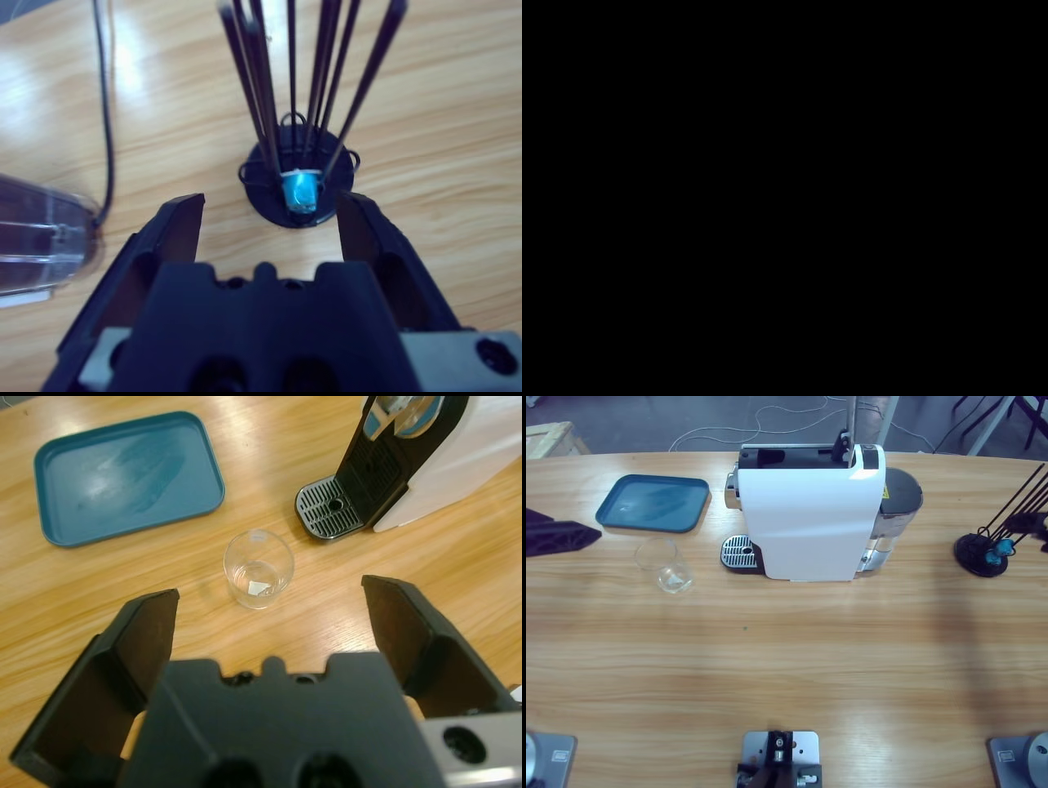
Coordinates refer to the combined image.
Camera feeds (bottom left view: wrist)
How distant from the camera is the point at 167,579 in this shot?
312 millimetres

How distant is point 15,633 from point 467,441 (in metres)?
0.50

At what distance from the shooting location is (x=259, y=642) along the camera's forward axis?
1.007 ft

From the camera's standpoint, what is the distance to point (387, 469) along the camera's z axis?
252 millimetres

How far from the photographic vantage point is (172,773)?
0.04 m

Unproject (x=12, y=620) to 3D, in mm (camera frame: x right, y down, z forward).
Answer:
(-308, 16, 286)

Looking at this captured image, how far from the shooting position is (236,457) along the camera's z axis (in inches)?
14.00

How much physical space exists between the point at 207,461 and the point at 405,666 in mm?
376

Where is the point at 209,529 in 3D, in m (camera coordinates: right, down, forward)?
(-0.078, -0.107, 0.330)

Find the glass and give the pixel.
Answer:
[259,568]

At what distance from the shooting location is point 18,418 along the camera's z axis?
33.7 centimetres

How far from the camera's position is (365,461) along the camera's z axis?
0.897 feet

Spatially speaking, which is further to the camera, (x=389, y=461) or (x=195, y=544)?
(x=195, y=544)

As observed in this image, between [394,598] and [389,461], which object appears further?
[389,461]

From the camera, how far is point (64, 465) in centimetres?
32.9

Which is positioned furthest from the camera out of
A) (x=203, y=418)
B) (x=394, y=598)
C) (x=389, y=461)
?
(x=203, y=418)

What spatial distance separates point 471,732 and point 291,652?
0.26m

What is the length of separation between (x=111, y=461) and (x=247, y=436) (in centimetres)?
19.8
